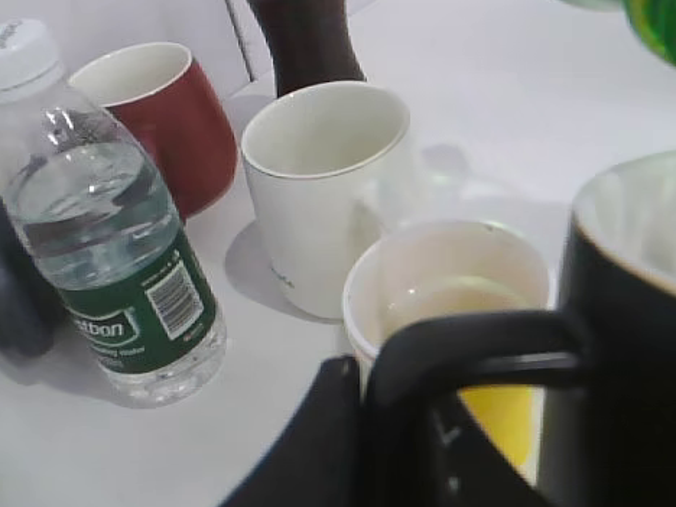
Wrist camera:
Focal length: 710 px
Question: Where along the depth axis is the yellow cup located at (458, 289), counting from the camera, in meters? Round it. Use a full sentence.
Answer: In camera coordinates, the yellow cup located at (458, 289) has a depth of 0.28 m.

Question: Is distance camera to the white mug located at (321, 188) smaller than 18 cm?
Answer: No.

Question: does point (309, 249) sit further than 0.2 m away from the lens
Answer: Yes.

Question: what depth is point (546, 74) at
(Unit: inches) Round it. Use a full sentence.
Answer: The z-distance from the camera to point (546, 74) is 20 in.

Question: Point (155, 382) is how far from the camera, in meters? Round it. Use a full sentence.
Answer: From the viewpoint of this photo, point (155, 382) is 0.33 m away.

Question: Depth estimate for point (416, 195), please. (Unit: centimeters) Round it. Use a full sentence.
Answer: Point (416, 195) appears at a camera distance of 34 cm.

